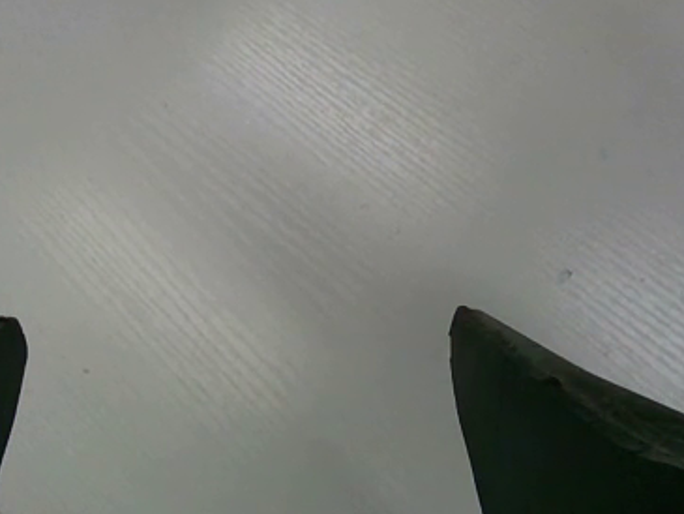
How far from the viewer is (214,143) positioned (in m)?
0.314

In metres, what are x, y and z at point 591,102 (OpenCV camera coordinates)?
(0.091, -0.057, 0.280)

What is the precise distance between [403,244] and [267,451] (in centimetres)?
9.8

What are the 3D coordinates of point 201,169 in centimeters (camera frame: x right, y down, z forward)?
(-6.1, -3.8, 31.4)

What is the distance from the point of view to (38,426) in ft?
1.059

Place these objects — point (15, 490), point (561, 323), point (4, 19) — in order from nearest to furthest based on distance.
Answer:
point (561, 323)
point (15, 490)
point (4, 19)

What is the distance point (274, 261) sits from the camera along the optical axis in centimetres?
30.3

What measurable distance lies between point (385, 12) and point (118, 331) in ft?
0.575

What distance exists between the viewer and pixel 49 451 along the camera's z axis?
1.052 ft

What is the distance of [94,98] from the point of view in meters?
0.330

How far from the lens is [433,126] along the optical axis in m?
0.293

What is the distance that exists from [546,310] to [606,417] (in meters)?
0.189

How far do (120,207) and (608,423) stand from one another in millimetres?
267

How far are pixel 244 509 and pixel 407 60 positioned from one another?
0.625ft

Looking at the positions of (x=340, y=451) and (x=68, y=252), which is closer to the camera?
(x=340, y=451)

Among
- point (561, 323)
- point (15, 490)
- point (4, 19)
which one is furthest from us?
point (4, 19)

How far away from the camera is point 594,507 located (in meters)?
0.089

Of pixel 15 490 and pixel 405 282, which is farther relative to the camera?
pixel 15 490

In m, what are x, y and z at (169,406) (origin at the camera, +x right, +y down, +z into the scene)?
(-0.073, 0.063, 0.309)

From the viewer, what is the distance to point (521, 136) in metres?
0.285

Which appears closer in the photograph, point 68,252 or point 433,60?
point 433,60

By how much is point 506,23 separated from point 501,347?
0.658 ft

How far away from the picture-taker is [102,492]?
12.31 inches
